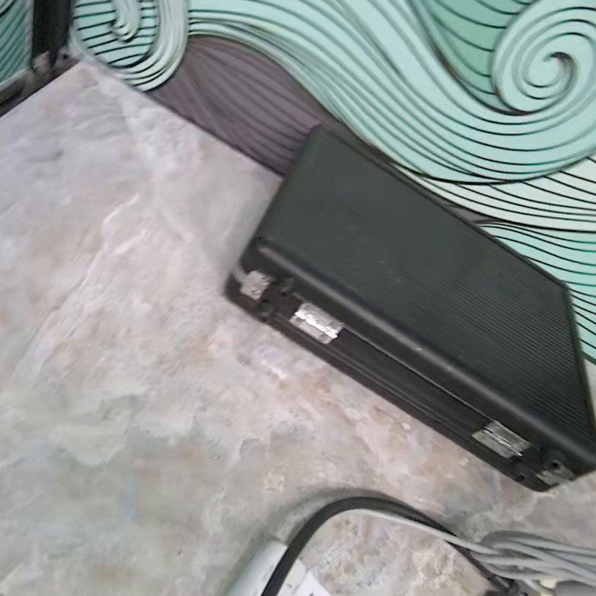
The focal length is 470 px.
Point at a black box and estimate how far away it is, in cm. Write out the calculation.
Position in the image: (384, 282)
Endpoints: (269, 208), (593, 413)
Size in pixels = √((593 - 269)² + (413 - 208)²) = 383 px
Physical size ≈ 28.8 cm
Depth = focal length · physical size / size in pixels = 470 · 28.8 / 383 = 35.3 cm
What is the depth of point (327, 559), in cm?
28.7
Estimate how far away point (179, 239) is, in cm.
38.9
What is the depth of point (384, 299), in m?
0.339
